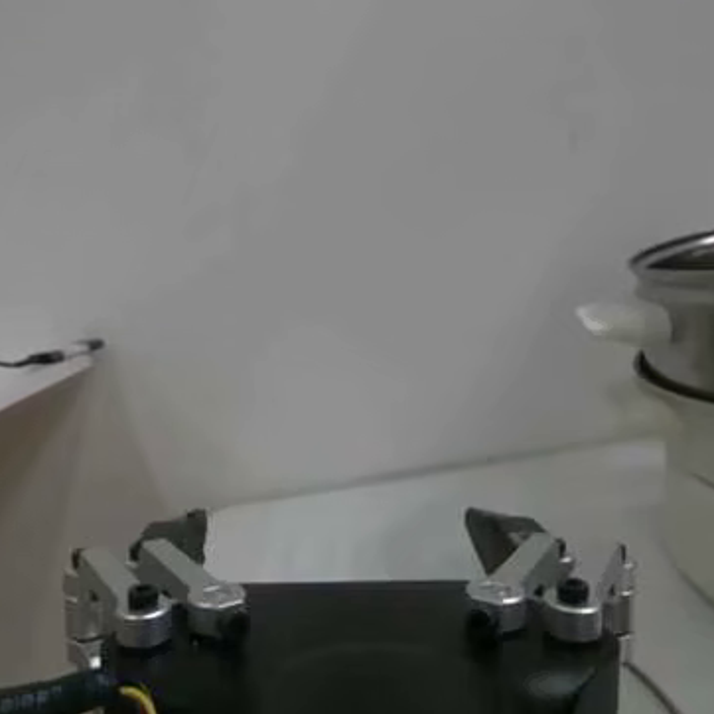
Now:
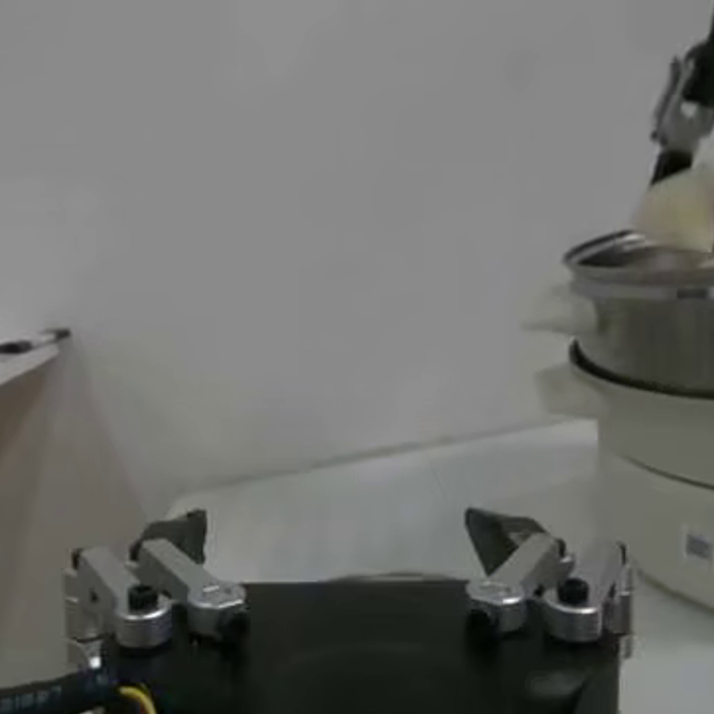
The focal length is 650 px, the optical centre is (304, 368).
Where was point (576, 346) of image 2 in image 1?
[642, 357]
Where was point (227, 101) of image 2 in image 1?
[266, 106]
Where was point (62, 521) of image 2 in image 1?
[91, 536]
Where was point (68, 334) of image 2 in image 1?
[101, 345]
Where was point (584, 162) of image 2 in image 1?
[641, 166]
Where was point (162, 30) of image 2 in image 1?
[200, 35]
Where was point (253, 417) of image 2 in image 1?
[288, 431]
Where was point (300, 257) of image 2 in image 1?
[339, 266]
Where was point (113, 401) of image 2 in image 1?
[145, 413]
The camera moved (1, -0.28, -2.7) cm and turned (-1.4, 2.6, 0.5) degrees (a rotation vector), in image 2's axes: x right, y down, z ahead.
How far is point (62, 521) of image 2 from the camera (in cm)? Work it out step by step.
Match in image 1: (91, 536)
Lens distortion: small
Corrected for the turn = (91, 536) rotated by (1.4, -2.6, -0.5) degrees = (61, 524)
Shift in y = 524 − 521 = 3 px, too small to triangulate
Depth ≈ 81.9 cm
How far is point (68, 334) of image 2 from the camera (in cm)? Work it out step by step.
Match in image 1: (101, 345)
Lens distortion: small
Corrected for the turn = (101, 345) rotated by (1.4, -2.6, -0.5) degrees = (68, 331)
Shift in y = 331 − 334 = -3 px, too small to triangulate
Depth ≈ 75.8 cm
